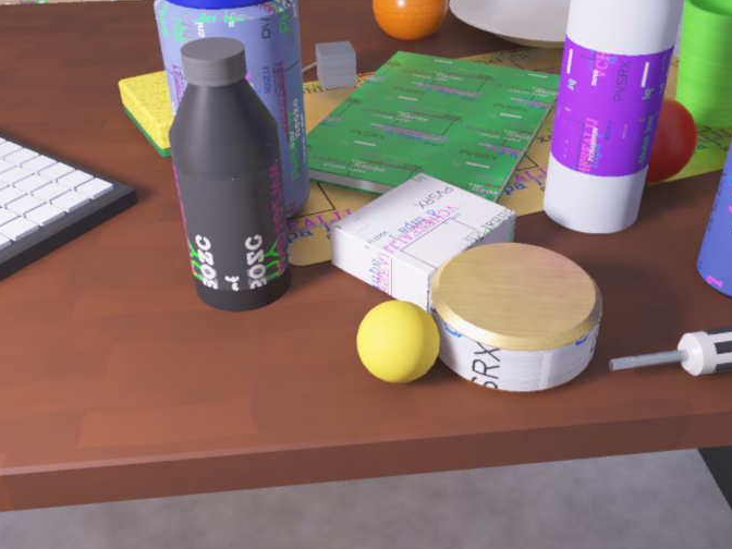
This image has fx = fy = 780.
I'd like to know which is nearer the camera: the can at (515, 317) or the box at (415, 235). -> can
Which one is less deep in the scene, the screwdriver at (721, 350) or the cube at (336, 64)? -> screwdriver
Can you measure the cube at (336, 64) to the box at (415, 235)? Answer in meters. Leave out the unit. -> 0.276
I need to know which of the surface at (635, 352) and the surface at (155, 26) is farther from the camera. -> surface at (155, 26)
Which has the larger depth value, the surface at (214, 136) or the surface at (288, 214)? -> surface at (288, 214)
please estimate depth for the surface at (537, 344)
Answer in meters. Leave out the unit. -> 0.357
